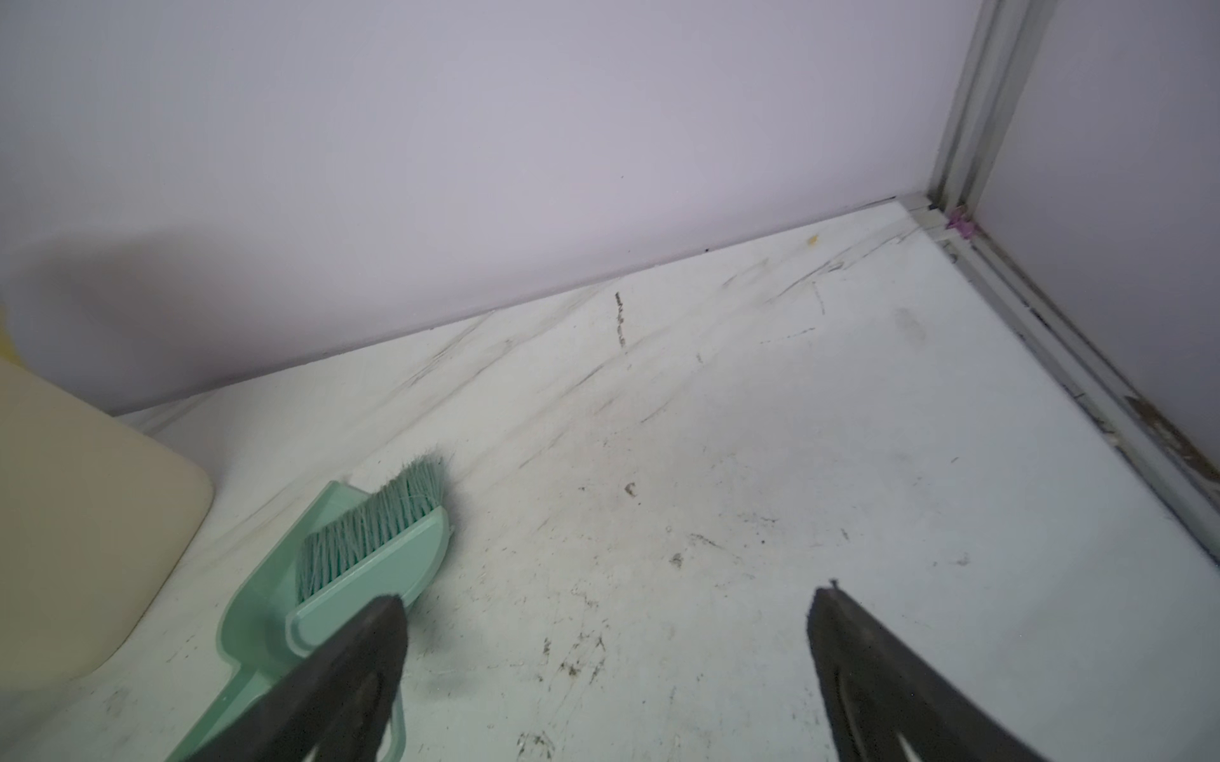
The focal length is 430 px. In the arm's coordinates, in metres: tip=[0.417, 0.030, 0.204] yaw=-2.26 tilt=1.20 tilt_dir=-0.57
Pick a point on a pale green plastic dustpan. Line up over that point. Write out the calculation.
Pale green plastic dustpan: pixel (269, 633)
Spot straight below the gripper: (699, 703)
Offset right in the image ≈ -0.318 m
Offset up in the image ≈ 0.051 m
Image right, in the arm's axes = (cos(yaw), sin(yaw)) = (cos(-2.26), sin(-2.26)) = (-0.636, -0.772)
Image up, in the arm's axes = (-sin(yaw), cos(yaw)) = (0.772, -0.636)
Move = offset right * image right + offset up * image up = -0.318 * (-0.636, -0.772) + 0.051 * (0.772, -0.636) = (0.242, 0.213) m
Target = tip + move = (0.417, 0.030) + (0.242, 0.213) = (0.659, 0.243) m
Length of the move = sqrt(0.242^2 + 0.213^2) = 0.322 m
Lined up before moving (within 0.02 m)? 0.322 >= 0.02, so no
